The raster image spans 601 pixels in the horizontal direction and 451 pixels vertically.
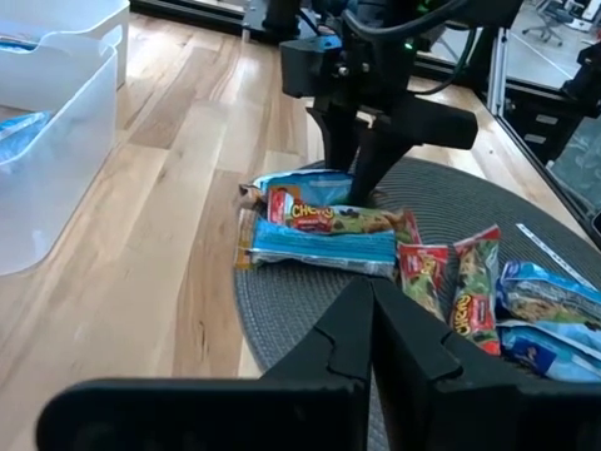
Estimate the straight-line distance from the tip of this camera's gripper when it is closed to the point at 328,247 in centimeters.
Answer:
18.7

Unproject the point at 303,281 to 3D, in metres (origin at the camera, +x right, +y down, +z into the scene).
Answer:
(0.003, 0.040, 0.292)

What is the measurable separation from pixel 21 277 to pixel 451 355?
0.896 feet

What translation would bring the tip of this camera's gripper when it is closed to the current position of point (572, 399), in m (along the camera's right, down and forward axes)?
(0.003, -0.005, -0.075)

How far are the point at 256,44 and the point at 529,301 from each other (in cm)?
58.0

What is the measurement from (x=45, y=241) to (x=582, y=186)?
278.1 cm

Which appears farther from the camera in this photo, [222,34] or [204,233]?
[222,34]

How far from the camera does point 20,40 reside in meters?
0.46

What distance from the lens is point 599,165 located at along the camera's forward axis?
2.21 m

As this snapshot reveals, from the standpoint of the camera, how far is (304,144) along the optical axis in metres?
0.45

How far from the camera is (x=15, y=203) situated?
9.27 inches

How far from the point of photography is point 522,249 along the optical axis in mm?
371

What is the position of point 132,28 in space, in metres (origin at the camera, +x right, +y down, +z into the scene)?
(-0.245, -0.289, 0.618)

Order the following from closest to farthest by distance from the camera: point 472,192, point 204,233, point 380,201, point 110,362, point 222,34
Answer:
point 110,362 < point 204,233 < point 380,201 < point 472,192 < point 222,34

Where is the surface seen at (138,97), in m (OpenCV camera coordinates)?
(-0.175, -0.140, 0.460)

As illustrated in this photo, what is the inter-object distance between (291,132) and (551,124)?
62.0cm

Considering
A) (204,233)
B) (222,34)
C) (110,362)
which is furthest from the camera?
(222,34)

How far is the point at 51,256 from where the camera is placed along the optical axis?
0.27 metres

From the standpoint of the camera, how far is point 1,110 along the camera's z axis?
1.268 ft

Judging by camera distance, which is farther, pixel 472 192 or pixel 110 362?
pixel 472 192

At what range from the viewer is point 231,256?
0.987 ft

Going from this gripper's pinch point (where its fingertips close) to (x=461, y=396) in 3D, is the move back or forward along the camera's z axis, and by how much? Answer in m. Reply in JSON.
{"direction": "back", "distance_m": 0.060}

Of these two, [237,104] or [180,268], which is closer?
[180,268]

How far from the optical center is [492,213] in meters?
0.41

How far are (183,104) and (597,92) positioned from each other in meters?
0.78

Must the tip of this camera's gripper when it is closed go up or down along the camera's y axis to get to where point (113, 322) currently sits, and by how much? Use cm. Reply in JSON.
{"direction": "down", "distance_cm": 3.6}

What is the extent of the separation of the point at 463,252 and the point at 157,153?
11.12 inches
